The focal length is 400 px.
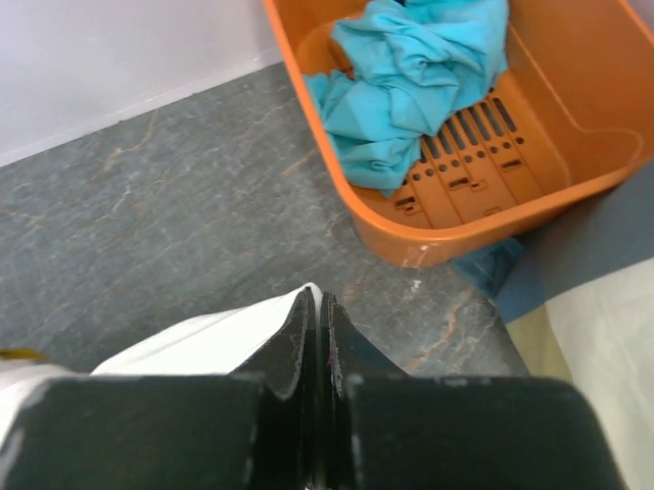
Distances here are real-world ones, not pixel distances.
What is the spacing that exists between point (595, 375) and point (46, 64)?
612 millimetres

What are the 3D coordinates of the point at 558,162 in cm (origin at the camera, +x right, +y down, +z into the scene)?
(25.8, -9.2, 43.8)

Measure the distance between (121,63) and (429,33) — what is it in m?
0.36

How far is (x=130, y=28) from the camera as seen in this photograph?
1.464ft

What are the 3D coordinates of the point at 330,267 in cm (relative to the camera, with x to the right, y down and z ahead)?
(0.6, 2.5, 45.2)

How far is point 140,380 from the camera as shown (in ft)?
0.11

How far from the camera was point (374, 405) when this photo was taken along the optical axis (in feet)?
0.11

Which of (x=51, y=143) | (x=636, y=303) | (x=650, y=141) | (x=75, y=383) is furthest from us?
(x=51, y=143)

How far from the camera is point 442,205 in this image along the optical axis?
0.44 metres

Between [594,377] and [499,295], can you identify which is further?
[499,295]

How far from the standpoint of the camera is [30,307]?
0.47m

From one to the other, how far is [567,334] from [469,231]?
0.375 ft

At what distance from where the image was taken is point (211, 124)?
0.53 meters

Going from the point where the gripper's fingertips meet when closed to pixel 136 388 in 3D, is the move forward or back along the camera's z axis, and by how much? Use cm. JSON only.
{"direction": "back", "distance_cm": 11.6}

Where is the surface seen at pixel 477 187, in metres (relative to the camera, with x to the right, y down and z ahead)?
(0.169, -0.065, 0.441)

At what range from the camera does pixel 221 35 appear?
0.49 meters

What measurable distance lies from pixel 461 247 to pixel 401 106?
16.9 cm

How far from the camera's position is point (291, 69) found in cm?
33.3

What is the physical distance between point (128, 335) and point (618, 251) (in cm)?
46.7

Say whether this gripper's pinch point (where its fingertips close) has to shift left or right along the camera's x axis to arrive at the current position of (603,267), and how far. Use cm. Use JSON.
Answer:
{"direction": "right", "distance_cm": 18.6}

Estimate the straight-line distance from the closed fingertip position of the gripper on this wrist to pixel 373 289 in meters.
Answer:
0.30

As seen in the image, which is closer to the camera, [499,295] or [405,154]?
[499,295]

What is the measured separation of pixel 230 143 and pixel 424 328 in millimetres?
329

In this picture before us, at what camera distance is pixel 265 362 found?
8.4 cm

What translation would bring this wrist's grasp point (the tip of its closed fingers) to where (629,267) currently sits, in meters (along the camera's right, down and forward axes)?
(0.190, -0.007, 0.094)

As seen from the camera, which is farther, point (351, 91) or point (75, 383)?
point (351, 91)

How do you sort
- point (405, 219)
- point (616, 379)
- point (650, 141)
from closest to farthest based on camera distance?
point (616, 379)
point (650, 141)
point (405, 219)
